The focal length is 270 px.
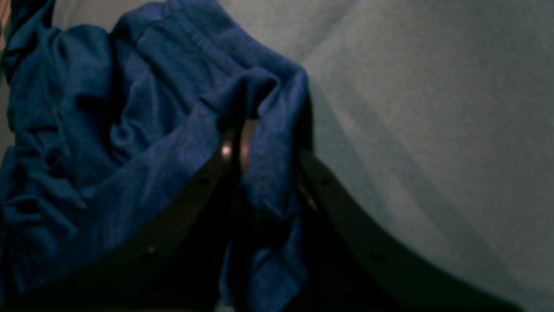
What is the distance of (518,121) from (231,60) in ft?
0.367

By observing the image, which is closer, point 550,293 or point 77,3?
point 550,293

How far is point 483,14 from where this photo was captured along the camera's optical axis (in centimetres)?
9.6

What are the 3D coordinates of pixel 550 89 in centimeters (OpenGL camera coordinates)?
(8.4, 2.0, -8.6)

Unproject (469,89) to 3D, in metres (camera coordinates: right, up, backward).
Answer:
(0.065, 0.023, -0.095)

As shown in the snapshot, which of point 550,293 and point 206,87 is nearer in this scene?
point 550,293

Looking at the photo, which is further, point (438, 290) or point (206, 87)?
point (206, 87)

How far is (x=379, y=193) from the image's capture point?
0.338 ft

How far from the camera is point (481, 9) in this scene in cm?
9.7

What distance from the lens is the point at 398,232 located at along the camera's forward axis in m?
0.099

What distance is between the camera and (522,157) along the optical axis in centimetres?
8.7

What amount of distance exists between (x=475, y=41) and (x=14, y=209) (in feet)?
1.187

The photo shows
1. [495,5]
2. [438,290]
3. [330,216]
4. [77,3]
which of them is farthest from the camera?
[77,3]

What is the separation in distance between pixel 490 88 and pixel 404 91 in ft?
0.084

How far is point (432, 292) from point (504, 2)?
10.2cm

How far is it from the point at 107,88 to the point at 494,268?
202mm

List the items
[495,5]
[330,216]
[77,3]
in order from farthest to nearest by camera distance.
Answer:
1. [77,3]
2. [495,5]
3. [330,216]

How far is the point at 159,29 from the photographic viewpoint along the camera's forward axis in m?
0.141

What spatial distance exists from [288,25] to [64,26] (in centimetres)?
25.7

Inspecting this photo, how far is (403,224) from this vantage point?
0.098m

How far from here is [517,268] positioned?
0.274ft

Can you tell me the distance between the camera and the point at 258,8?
13.9 centimetres

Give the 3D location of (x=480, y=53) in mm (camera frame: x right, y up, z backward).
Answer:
(69, 35, -95)
